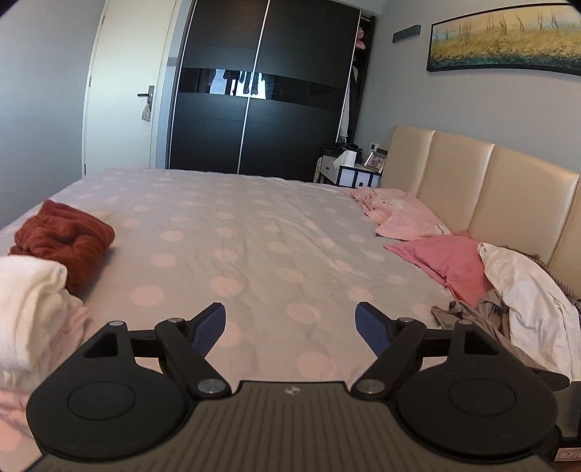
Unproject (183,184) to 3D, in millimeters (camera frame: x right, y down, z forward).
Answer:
(-554, -296, 1279)

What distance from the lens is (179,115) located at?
7.296 feet

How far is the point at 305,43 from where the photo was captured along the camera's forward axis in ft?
6.878

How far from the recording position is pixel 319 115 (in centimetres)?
245.6

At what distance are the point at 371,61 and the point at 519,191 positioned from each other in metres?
2.205

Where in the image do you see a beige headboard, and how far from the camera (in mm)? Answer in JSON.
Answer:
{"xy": [490, 196], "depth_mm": 978}

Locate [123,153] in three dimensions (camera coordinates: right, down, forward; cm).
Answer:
(-167.4, -89.0, 220.4)

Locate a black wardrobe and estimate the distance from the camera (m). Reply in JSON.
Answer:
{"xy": [261, 94], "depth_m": 2.289}

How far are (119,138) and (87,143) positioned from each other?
1.353 ft

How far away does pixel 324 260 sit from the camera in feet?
2.685

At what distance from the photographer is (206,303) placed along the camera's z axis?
21.26 inches

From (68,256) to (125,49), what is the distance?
8.457 ft

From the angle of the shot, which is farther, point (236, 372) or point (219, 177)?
point (219, 177)

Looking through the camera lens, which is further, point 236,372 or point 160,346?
point 236,372

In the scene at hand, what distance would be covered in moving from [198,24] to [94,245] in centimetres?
251.1

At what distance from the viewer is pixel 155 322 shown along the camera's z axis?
45.0 centimetres

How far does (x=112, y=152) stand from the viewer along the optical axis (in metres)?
2.169

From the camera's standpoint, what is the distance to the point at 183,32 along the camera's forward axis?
1808 millimetres

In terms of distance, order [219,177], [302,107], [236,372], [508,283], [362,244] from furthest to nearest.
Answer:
[302,107] → [219,177] → [362,244] → [508,283] → [236,372]
